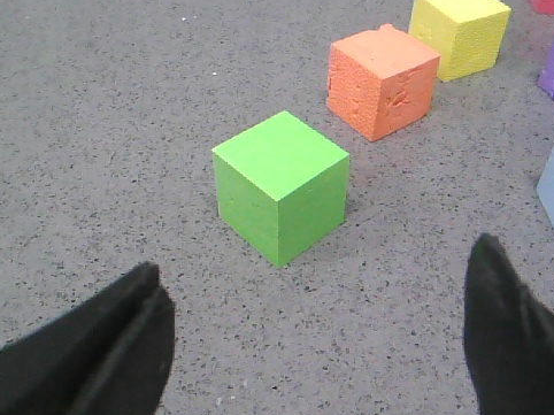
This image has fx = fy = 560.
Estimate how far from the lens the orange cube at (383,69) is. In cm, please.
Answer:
41.4 cm
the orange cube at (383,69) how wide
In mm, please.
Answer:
84 mm
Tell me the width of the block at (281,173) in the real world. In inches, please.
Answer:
3.5 in
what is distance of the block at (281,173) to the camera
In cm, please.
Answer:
32.8 cm
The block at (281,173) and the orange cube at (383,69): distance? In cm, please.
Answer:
13.4 cm
